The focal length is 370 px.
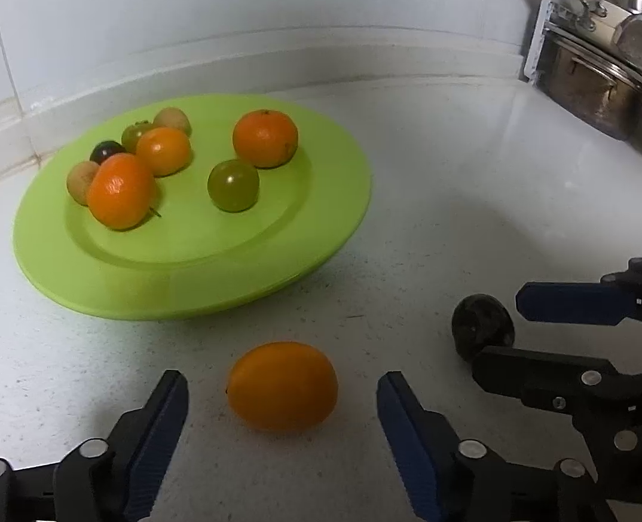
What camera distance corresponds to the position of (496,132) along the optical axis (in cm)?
32.7

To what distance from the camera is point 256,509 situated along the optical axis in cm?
10.2

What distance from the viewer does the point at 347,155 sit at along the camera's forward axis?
0.220m

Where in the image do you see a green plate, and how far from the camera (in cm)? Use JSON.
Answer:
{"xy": [286, 248], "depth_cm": 16.5}

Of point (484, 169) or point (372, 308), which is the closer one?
point (372, 308)

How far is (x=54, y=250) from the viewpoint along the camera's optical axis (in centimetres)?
15.1

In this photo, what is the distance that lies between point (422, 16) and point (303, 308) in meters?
0.409

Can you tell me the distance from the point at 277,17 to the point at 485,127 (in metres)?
0.230

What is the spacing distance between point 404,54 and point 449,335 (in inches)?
14.28

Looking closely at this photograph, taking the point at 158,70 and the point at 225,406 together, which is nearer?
the point at 225,406

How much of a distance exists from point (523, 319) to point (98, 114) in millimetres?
339

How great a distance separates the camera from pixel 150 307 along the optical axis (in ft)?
0.437

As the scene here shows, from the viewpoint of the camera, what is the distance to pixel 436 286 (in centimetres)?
17.8

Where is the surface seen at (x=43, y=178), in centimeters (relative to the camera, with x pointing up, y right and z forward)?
(5.9, -18.1, 18.7)

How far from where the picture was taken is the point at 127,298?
0.136 metres

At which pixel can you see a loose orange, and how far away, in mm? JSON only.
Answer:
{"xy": [283, 394], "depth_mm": 108}

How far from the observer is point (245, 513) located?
10.0cm

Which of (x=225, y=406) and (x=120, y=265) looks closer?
(x=225, y=406)

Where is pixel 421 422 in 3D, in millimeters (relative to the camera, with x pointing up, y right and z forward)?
(-40, 26, 83)
